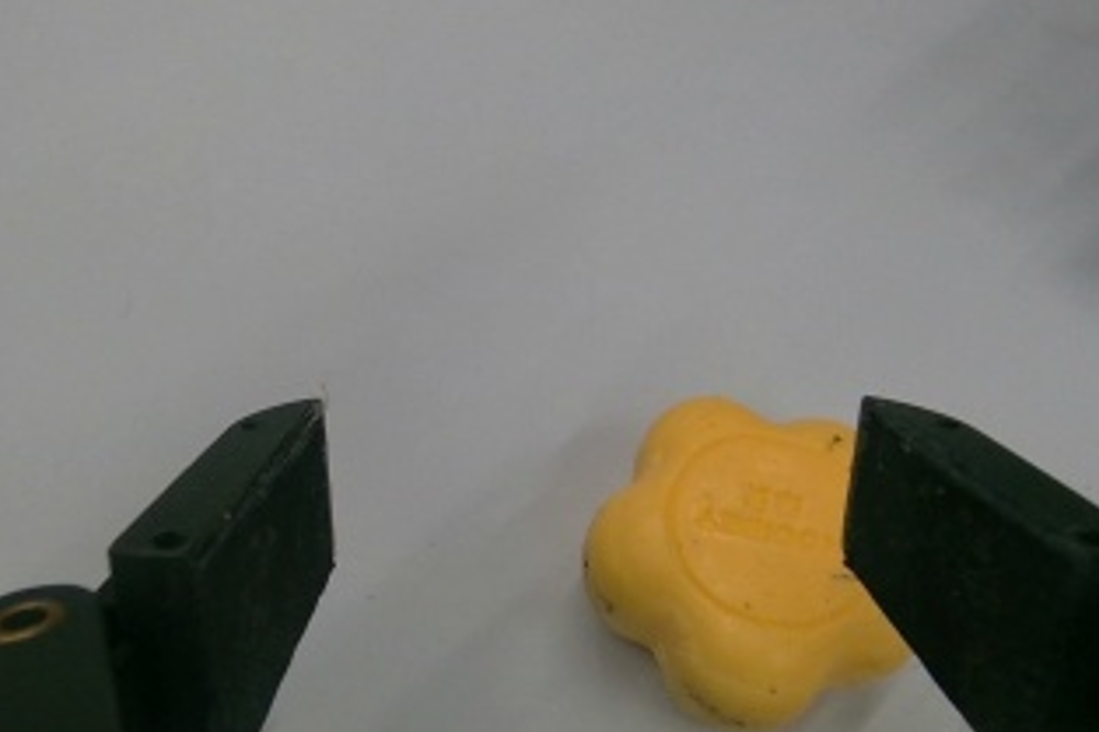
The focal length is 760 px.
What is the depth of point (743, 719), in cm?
13.3
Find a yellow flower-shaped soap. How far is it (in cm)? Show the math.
Position in the image: (733, 569)
Edges: (692, 402), (776, 728)
Span in pixels = sqrt((776 - 692)^2 + (728 - 402)^2) = 337 px
Actual span: about 6.4 cm
Depth = focal length * actual span / span in pixels = 760 * 6.4 / 337 = 14.4 cm
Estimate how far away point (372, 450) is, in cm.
19.0
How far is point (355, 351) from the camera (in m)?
0.205
